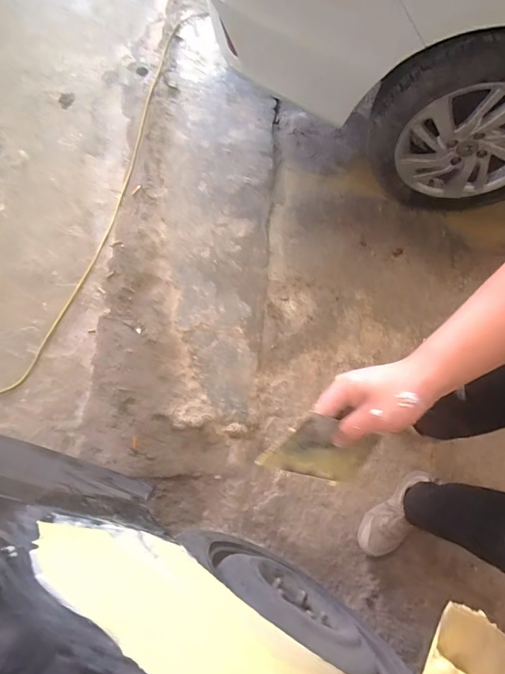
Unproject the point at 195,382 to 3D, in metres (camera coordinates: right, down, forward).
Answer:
(-0.192, 0.152, 1.242)

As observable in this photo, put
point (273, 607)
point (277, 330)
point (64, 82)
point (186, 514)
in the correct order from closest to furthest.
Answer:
point (273, 607) < point (186, 514) < point (277, 330) < point (64, 82)

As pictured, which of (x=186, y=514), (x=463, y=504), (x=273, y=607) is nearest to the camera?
(x=273, y=607)

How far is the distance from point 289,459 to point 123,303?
109.2 cm

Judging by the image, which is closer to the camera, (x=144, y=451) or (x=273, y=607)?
(x=273, y=607)

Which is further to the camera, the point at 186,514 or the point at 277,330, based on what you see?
the point at 277,330

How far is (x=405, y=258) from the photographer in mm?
1394

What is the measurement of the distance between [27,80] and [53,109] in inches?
10.56

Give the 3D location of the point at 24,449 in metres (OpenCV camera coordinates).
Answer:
(-0.516, 0.255, 0.837)

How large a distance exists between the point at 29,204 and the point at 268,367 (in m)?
1.096

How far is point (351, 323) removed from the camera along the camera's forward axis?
4.288ft

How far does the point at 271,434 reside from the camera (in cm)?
118.3

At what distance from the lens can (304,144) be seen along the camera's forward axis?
1.550 meters

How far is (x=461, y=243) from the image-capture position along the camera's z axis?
1417 mm

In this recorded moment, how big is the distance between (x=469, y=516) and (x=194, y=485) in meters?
0.759

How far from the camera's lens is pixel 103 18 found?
1.626 m

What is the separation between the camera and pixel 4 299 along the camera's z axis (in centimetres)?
131.1

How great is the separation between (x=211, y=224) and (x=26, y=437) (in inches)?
37.69

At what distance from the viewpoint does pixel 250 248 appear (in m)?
1.374

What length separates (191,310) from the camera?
131.2 centimetres

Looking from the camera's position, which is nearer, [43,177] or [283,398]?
[283,398]

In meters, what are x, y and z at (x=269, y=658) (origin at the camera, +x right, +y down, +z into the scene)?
(0.018, 0.347, 0.399)

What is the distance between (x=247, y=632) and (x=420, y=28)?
1207 millimetres
